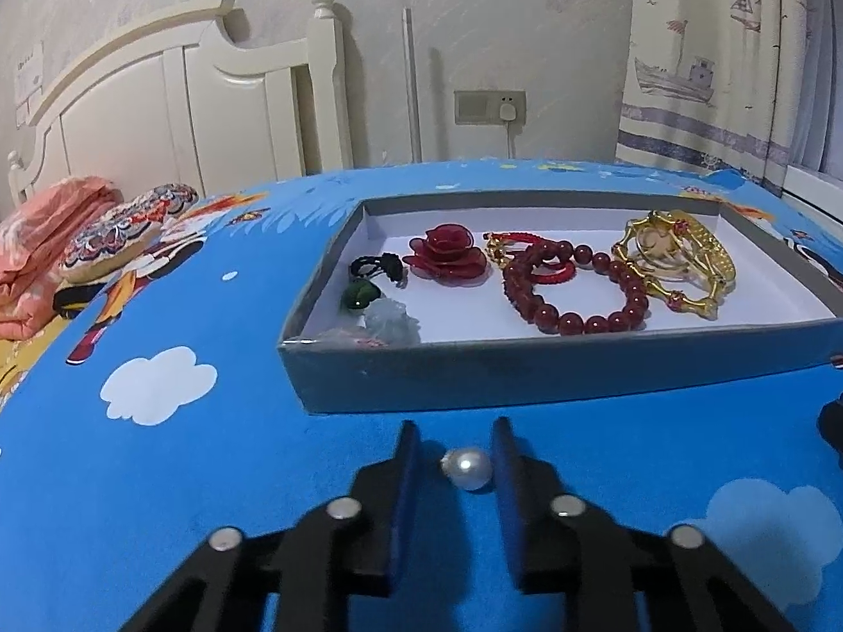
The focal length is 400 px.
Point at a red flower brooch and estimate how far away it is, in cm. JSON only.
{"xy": [449, 255], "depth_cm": 20.9}
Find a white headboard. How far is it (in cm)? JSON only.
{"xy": [163, 102], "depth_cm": 72.1}
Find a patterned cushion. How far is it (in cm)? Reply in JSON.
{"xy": [121, 249], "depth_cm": 53.4}
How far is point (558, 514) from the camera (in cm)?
7.3
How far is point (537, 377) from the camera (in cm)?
13.6
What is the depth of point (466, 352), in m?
0.13
